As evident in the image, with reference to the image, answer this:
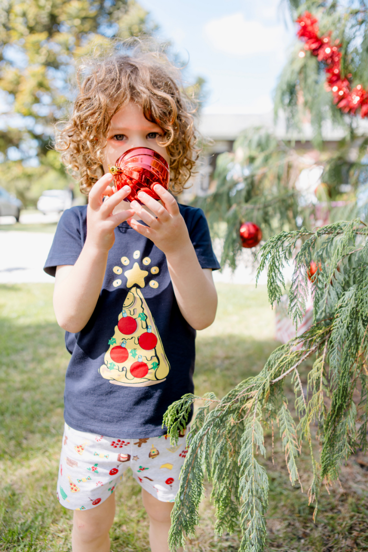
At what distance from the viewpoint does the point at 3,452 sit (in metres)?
2.16

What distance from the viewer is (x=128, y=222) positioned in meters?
1.12

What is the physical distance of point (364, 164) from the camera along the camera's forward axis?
238 cm

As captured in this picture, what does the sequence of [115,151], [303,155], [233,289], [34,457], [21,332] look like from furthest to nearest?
1. [233,289]
2. [21,332]
3. [303,155]
4. [34,457]
5. [115,151]

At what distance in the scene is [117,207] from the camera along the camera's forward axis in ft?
4.12

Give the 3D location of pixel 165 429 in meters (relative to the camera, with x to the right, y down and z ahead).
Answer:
(-0.06, 0.48, 1.24)

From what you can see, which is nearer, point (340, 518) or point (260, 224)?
point (340, 518)

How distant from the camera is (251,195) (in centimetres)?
259

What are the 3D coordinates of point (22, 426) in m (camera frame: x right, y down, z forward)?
(-0.98, 0.91, 2.42)

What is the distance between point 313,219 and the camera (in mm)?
2424

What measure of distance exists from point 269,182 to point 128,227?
1.59 meters

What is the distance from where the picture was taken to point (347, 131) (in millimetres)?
2592

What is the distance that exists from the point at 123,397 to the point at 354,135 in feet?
7.47

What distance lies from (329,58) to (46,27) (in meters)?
18.4

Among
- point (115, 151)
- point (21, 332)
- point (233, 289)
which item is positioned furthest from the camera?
point (233, 289)

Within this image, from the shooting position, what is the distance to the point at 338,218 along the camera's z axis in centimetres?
227

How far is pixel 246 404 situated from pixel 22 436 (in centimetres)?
180

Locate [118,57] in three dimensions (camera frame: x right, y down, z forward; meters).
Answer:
(-0.24, -0.78, 1.43)

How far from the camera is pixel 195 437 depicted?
98cm

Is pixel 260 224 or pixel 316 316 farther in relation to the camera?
pixel 260 224

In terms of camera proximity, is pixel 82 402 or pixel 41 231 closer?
pixel 82 402

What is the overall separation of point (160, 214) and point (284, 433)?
0.63 meters

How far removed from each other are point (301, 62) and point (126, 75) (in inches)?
63.2
